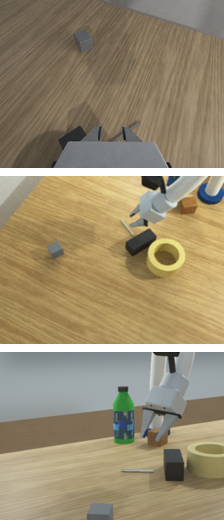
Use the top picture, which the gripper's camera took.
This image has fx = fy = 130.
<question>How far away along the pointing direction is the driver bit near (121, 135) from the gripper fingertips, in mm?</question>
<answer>61 mm from the fingertips.</answer>
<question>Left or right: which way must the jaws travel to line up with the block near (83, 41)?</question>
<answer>It's left for the block near (83, 41).</answer>
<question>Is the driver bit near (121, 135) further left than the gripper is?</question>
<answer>no</answer>
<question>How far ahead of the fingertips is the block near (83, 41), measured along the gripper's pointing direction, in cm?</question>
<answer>17 cm in the pointing direction.</answer>
